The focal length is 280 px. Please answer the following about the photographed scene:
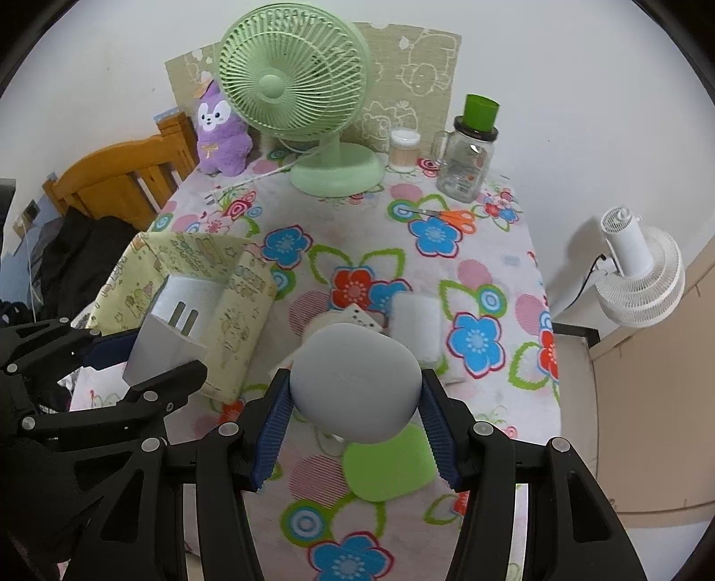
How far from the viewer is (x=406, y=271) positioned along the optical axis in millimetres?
358

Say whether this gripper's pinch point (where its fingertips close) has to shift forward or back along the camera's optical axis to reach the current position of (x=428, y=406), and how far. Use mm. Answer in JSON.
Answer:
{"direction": "back", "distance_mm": 33}

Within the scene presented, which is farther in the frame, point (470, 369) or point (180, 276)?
point (180, 276)

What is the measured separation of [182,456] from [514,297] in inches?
15.52

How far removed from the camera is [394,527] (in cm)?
20.9

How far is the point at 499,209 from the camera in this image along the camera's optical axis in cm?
43.1

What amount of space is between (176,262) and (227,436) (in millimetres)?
331

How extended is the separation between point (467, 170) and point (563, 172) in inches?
12.62

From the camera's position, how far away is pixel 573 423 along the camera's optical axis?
0.88m

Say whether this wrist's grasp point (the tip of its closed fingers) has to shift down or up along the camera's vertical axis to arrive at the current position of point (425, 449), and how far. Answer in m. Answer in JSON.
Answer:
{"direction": "down", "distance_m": 0.108}

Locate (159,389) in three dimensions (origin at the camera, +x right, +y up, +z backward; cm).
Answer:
(-9.0, -3.8, -9.9)

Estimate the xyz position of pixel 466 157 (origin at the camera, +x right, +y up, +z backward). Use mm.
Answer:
(173, 231, -360)

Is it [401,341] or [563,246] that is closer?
[401,341]

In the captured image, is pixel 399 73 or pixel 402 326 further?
pixel 399 73

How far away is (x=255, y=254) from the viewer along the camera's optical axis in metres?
0.26

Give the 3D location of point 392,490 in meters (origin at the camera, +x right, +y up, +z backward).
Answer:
(0.036, -0.181, -0.226)

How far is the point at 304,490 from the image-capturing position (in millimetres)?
230

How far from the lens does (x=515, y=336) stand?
0.31 metres

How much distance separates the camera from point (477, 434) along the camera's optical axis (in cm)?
6.9

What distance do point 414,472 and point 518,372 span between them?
6.78 inches

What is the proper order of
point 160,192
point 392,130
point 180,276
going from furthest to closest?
point 160,192
point 392,130
point 180,276

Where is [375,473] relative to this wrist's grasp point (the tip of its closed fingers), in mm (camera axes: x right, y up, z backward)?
(19, -128, -106)

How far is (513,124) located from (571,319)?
1.00 metres

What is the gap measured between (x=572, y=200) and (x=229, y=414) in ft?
2.69

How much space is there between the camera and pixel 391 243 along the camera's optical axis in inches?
15.09

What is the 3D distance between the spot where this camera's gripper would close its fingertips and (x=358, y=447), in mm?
158

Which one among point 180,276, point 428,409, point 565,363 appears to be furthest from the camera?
point 565,363
